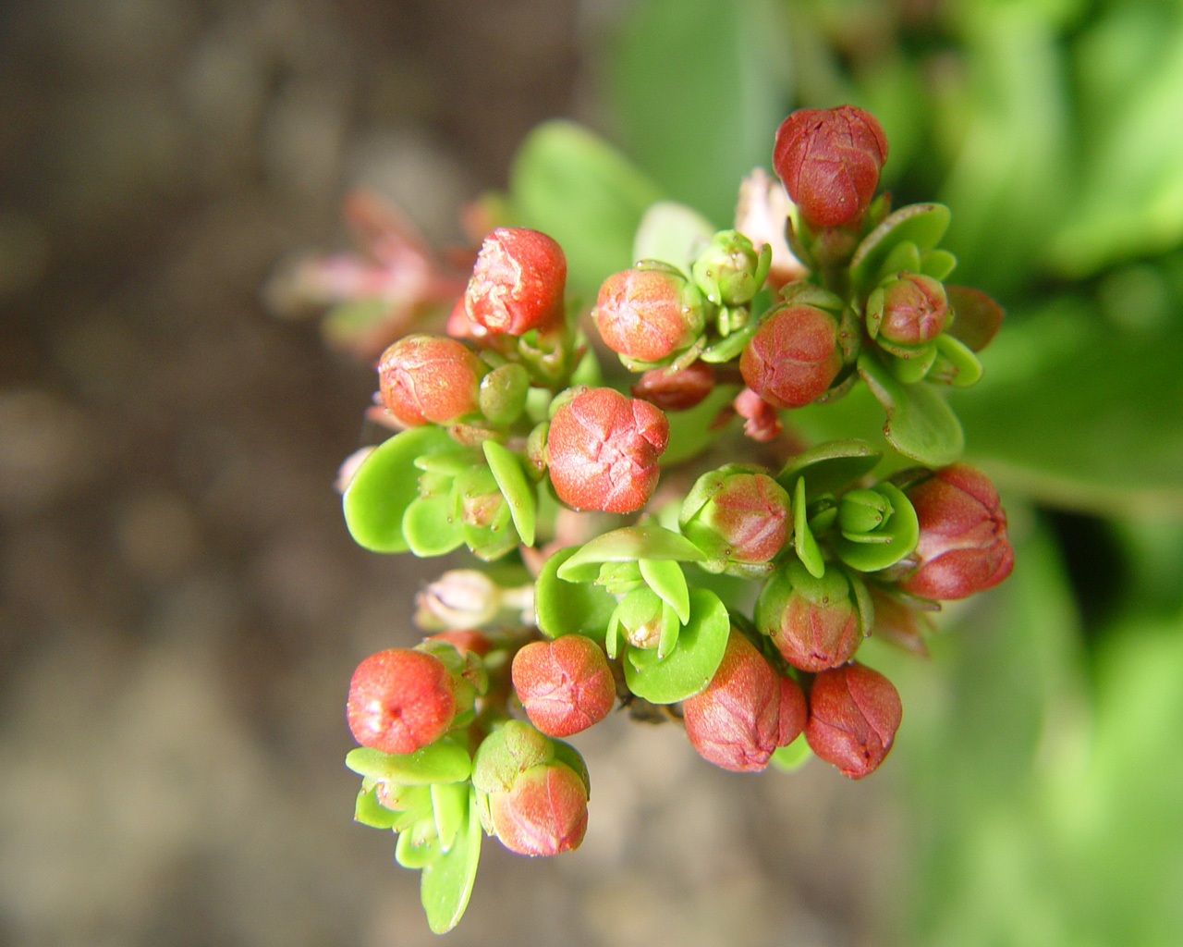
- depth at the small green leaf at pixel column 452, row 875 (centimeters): 4.9
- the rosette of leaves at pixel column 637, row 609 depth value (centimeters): 4.6
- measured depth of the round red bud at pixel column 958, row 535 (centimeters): 4.7
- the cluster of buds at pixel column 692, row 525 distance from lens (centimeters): 4.7
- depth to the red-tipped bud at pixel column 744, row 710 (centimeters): 4.5
